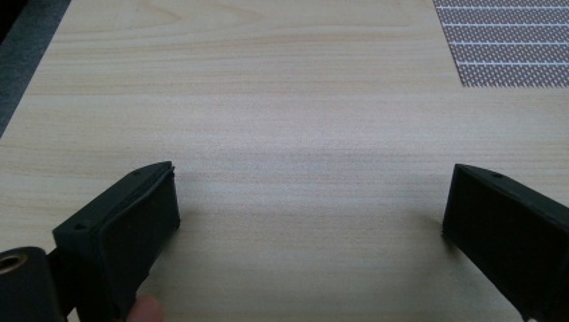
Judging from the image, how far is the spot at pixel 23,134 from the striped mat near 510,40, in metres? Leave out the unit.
0.219

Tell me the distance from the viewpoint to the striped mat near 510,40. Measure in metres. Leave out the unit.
0.137

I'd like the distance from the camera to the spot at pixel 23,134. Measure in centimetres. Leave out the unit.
11.7

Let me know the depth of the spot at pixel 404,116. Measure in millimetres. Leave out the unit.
118

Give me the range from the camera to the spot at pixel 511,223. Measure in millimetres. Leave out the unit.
66

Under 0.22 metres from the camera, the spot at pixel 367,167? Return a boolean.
True

